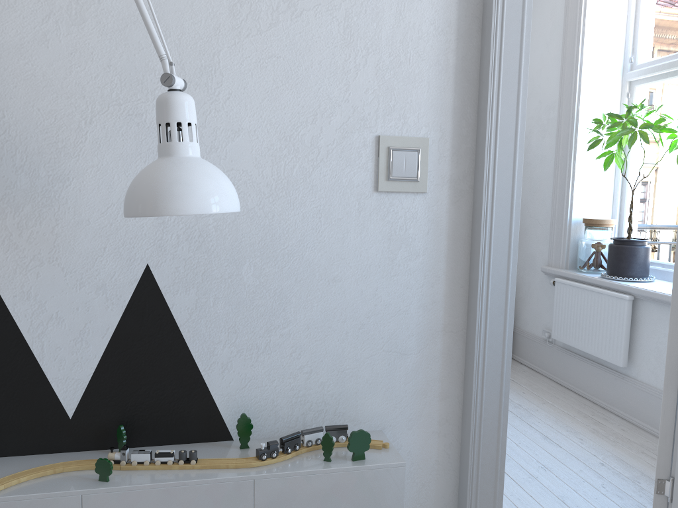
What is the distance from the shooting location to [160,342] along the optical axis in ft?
4.24

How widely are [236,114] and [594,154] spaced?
10.2 ft

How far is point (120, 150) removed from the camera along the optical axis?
123cm

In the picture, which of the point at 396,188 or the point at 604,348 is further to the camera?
the point at 604,348

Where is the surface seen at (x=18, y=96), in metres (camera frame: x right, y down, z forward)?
(-0.64, -0.33, 1.17)

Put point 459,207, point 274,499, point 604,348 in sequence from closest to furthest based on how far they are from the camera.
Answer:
1. point 274,499
2. point 459,207
3. point 604,348

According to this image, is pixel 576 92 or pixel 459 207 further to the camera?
pixel 576 92

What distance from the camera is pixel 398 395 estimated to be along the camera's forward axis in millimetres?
1439

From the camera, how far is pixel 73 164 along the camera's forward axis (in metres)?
1.21

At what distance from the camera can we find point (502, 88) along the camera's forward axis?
136 centimetres

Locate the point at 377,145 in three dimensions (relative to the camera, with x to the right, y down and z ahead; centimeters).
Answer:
(9, -26, 136)

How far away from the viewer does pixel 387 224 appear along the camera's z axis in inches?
54.5

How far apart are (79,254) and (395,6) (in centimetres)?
88

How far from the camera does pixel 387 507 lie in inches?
50.1

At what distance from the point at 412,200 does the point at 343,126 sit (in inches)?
9.3

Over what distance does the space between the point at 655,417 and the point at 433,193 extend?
7.76ft

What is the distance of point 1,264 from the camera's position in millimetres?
1203

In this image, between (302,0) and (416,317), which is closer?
(302,0)

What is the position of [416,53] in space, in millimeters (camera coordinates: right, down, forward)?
(179, -472, 1352)

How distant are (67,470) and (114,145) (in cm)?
67

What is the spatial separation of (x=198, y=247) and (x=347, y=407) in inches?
20.5

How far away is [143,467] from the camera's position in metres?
1.20

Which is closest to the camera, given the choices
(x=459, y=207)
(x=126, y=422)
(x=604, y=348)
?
(x=126, y=422)
